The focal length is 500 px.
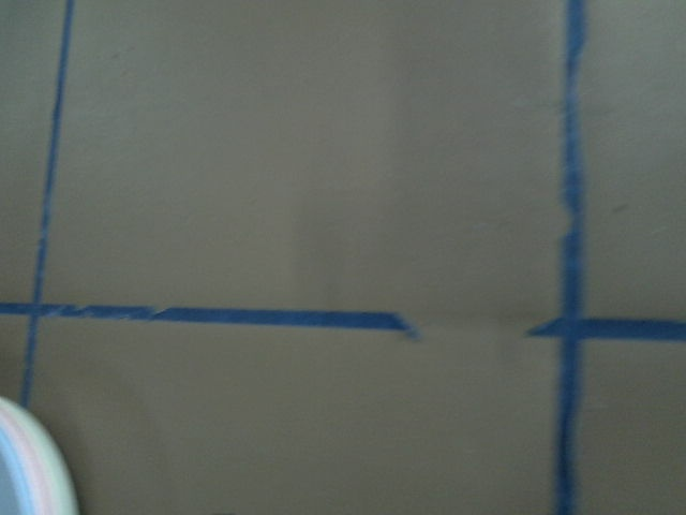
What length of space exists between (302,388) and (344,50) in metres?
0.211

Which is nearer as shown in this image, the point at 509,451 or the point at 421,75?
the point at 509,451

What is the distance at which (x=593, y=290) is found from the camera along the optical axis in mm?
243

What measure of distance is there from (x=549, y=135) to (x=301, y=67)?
0.532 feet

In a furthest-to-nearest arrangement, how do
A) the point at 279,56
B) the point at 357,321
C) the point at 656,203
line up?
the point at 279,56
the point at 357,321
the point at 656,203

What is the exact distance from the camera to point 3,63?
1.496 feet

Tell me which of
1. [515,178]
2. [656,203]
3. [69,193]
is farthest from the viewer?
[69,193]

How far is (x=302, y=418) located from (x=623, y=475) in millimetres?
167

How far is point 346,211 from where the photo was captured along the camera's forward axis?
300 mm

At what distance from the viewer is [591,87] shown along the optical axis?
0.832 feet

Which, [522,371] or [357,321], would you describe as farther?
[357,321]

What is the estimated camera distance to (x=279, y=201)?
31.9cm

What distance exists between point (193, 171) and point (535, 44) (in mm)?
232

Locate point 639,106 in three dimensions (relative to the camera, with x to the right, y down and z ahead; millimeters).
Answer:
(146, -74, 244)

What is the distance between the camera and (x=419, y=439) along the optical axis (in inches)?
10.49

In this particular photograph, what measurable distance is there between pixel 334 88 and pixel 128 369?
0.240m

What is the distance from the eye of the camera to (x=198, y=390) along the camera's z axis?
0.326 meters

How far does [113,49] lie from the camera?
0.399m

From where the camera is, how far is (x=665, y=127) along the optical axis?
0.783 feet

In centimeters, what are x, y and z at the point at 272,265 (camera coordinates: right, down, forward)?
(-4.6, 0.6, 31.6)

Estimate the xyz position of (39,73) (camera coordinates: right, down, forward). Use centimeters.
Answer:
(-26.7, -16.0, 43.3)

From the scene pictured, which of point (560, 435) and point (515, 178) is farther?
point (515, 178)

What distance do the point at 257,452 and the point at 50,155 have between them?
0.301m
